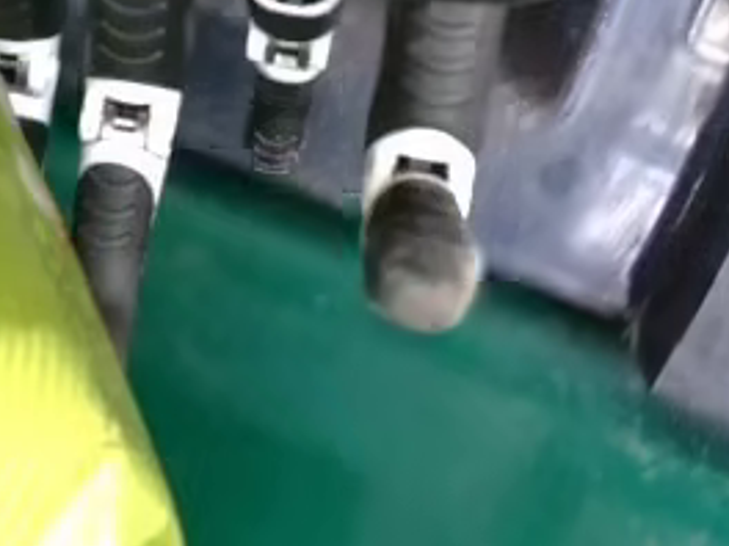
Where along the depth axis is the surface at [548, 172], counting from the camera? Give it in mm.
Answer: About 197mm.
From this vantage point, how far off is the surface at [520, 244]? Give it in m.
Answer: Approximately 0.205m.
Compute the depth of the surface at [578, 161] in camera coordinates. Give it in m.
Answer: Close to 0.195m.
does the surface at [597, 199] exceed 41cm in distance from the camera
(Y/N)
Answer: N
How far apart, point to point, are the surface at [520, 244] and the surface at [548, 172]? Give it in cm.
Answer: The distance is about 1.6cm.
